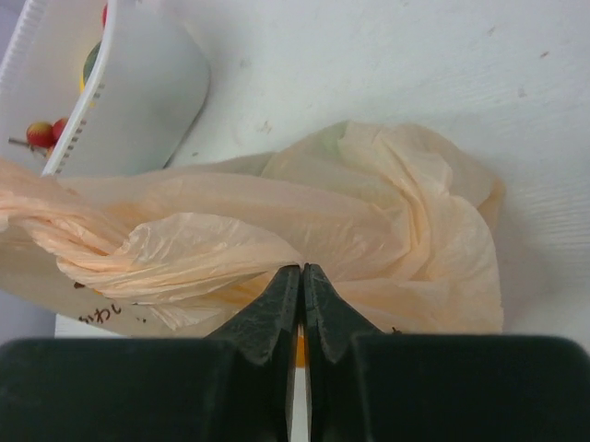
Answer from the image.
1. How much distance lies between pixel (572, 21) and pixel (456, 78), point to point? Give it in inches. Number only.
3.2
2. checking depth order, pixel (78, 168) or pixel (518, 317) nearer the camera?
pixel (518, 317)
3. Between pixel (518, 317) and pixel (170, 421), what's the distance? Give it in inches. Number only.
11.5
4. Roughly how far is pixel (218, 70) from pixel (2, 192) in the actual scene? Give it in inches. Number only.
15.0
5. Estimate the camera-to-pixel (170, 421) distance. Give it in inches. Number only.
1.1
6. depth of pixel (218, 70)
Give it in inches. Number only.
20.2
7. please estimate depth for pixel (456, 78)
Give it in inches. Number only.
12.4
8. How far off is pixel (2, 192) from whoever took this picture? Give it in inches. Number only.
7.1
